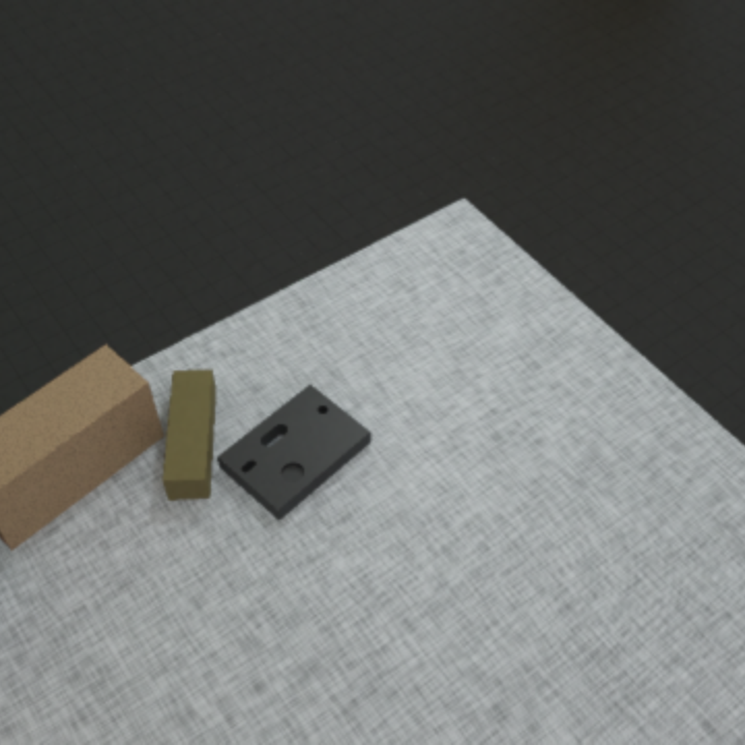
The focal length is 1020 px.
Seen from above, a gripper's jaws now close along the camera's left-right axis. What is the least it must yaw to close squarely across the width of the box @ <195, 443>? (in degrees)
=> 3 degrees
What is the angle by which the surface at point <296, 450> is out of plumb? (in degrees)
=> 90 degrees
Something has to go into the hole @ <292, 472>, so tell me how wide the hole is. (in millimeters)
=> 21 millimeters
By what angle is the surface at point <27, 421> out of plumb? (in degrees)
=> 90 degrees
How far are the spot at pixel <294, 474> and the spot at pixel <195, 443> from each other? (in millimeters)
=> 94 millimeters
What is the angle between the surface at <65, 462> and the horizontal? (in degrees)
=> 90 degrees
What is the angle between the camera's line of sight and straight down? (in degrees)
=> 38 degrees
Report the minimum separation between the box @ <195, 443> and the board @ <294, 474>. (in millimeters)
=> 6 millimeters
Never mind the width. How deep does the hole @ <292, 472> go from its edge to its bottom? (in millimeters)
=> 6 millimeters
